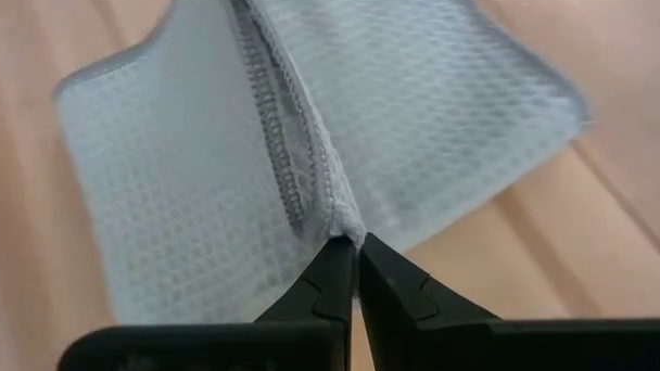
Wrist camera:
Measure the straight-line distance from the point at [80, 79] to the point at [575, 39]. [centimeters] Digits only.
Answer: 25.8
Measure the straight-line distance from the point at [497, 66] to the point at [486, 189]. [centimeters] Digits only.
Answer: 6.3
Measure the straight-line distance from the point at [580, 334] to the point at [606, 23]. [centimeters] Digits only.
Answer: 19.7
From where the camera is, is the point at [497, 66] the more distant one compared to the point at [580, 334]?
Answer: yes
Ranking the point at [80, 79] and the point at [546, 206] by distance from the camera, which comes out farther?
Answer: point at [80, 79]
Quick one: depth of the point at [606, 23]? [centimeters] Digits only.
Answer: 17.0
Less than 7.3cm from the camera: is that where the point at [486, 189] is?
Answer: no
